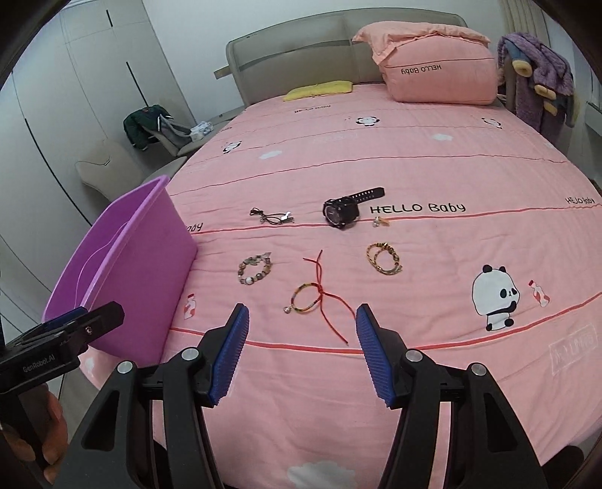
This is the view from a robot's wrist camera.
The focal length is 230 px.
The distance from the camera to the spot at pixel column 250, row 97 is 152.7 centimetres.
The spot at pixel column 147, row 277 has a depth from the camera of 32.0 centimetres.
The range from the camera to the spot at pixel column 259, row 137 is 90.9 centimetres.
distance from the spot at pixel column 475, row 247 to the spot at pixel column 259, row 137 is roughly 92.2 centimetres
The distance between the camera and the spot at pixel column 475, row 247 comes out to 31.0 centimetres.
